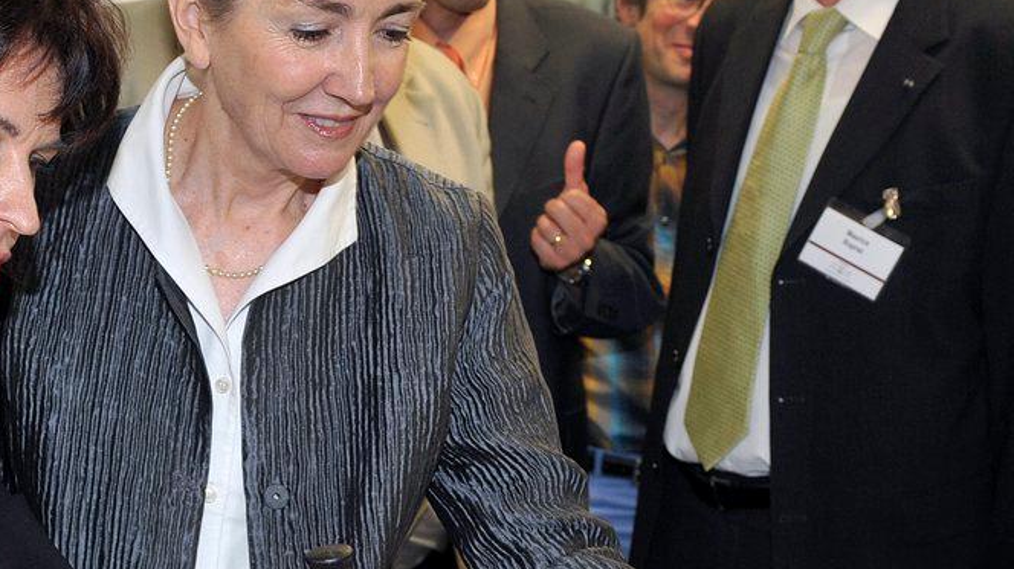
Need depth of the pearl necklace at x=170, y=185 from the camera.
Roughly 1.865 m from the viewpoint.
